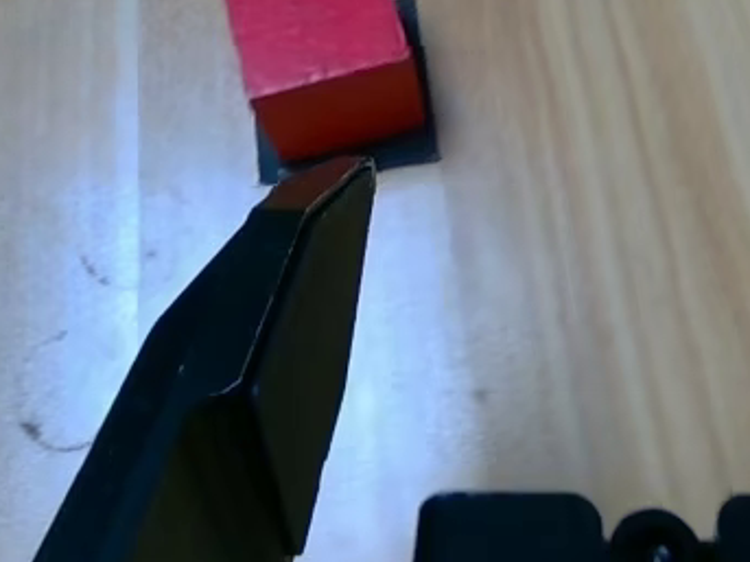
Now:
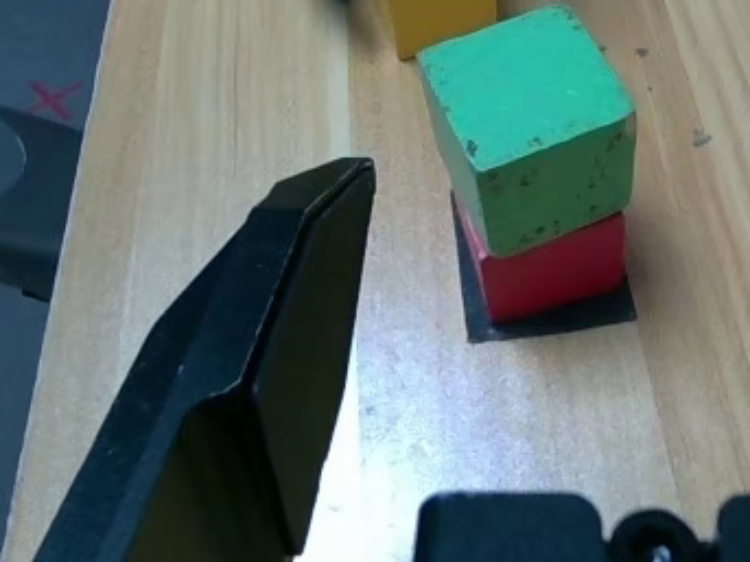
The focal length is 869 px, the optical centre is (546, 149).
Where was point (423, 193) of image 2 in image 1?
[218, 22]
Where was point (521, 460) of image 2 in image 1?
hidden
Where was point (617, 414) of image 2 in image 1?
[411, 260]
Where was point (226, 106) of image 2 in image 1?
out of view
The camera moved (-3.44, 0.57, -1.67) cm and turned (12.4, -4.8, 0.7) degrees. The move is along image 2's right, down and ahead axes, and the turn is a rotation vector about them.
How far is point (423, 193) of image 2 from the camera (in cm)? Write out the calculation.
Match in image 1: (218, 22)
Lens distortion: small
With the camera's turn undone = (218, 22) rotated by (-12.4, 4.8, -0.7) degrees = (301, 215)
Disparity in x = 301 - 423 = -122 px
Pixels from centre = 301 - 546 = -245 px
Depth = (focal length · move right - pixels from centre · move ahead) / disparity = (869 · (-3.44) - (-245) · (-1.67)) / (-122) = (-2989.36 - 409.15) / (-122) = -3398.51 / (-122) = 27.9 cm
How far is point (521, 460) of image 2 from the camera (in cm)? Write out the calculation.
Match in image 1: hidden, so can't triangulate
Estimated depth ≈ 22.4 cm
